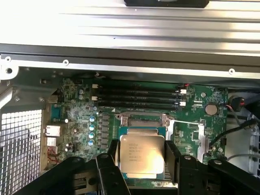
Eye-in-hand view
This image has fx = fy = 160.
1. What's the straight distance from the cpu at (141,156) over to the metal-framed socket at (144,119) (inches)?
approximately 5.8 inches
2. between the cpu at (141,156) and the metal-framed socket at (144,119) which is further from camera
the metal-framed socket
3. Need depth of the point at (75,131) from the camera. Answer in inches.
approximately 11.1 inches
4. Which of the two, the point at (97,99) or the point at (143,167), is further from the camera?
the point at (97,99)
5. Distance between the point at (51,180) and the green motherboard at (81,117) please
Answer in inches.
approximately 8.5 inches
